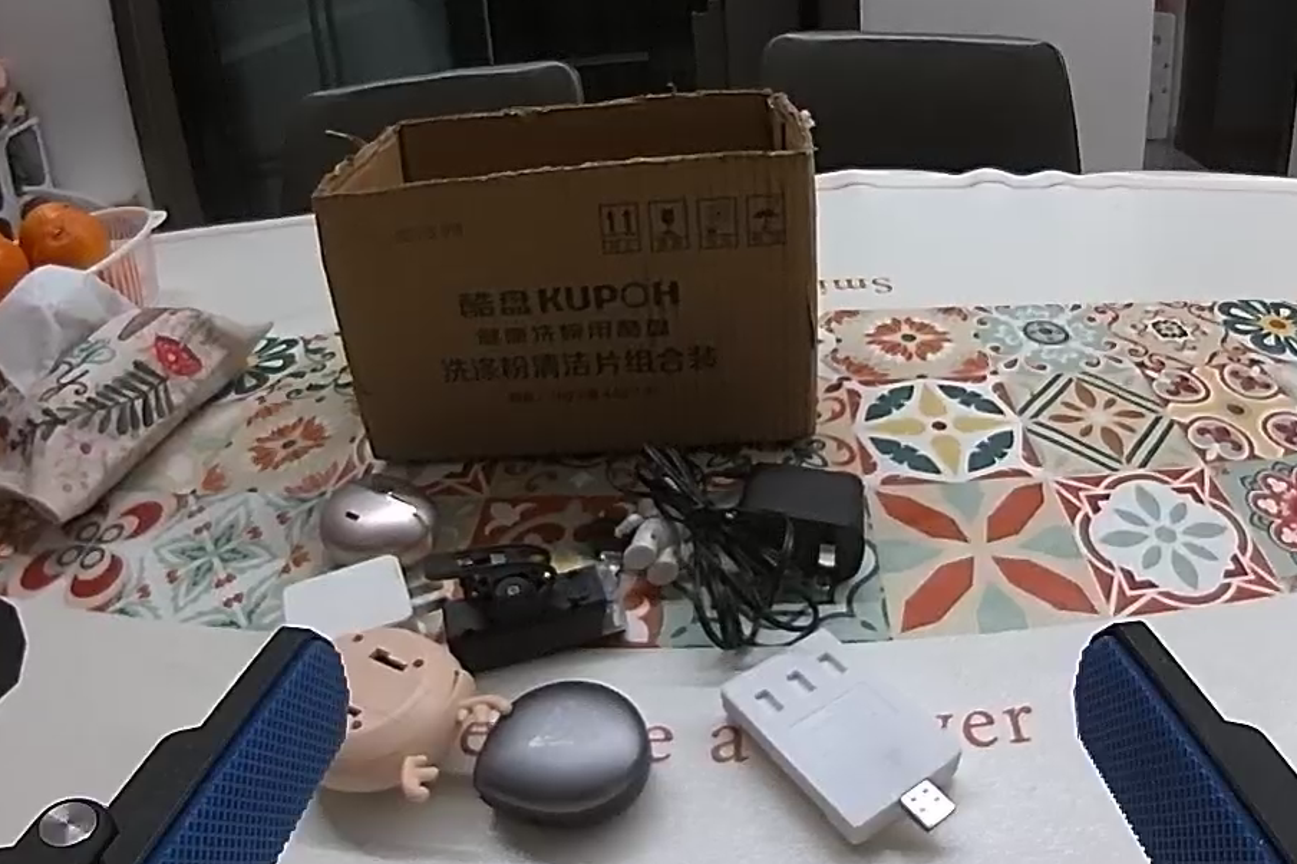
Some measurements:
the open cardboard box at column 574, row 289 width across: 22.5 centimetres.
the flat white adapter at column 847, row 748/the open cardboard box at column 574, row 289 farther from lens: The open cardboard box.
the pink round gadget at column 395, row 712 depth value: 26.0 centimetres.
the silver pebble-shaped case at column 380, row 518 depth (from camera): 36.5 centimetres.
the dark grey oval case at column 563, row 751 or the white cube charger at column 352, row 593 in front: The dark grey oval case.
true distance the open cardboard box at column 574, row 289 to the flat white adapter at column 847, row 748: 22.7 centimetres.
